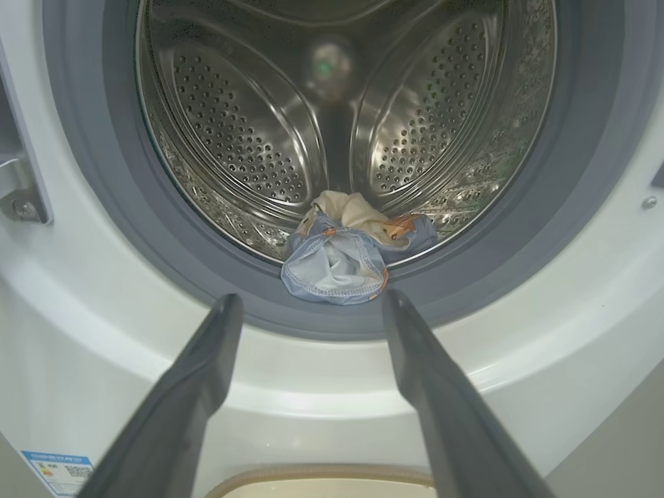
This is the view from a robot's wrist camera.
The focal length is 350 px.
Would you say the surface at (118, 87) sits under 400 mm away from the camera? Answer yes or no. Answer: Yes.
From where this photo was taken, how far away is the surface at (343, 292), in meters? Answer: ~0.295 m.
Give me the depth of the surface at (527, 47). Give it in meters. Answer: ~0.443 m.
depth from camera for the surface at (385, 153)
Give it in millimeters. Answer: ~566 mm.
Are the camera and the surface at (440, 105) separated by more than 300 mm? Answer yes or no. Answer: Yes.
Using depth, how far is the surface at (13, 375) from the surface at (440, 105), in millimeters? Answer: ~582 mm.
